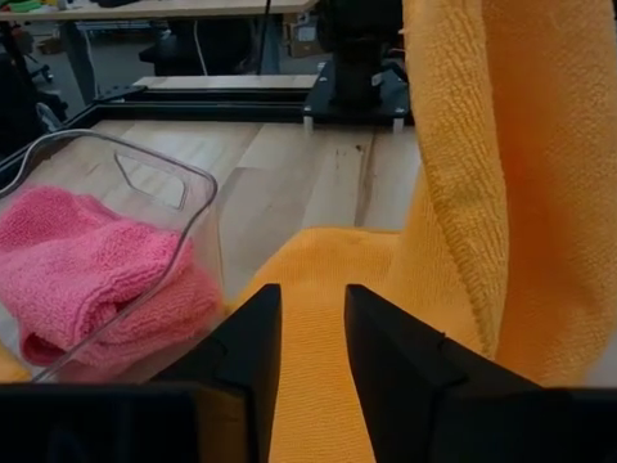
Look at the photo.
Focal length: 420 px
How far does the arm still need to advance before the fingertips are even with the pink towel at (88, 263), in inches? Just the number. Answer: 4.7
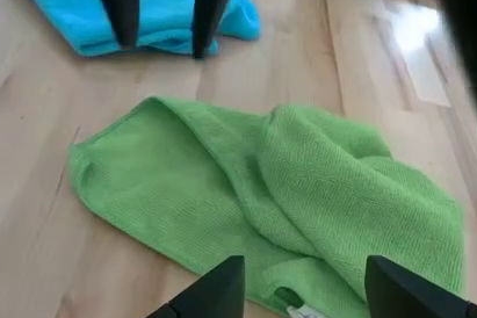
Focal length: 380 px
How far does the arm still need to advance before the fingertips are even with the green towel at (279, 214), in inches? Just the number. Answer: 5.2
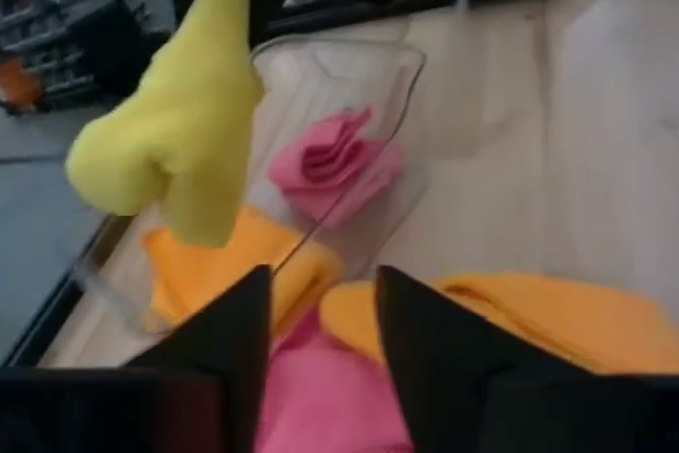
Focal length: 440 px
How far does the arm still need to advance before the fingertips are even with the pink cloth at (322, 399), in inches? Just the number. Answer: 3.1
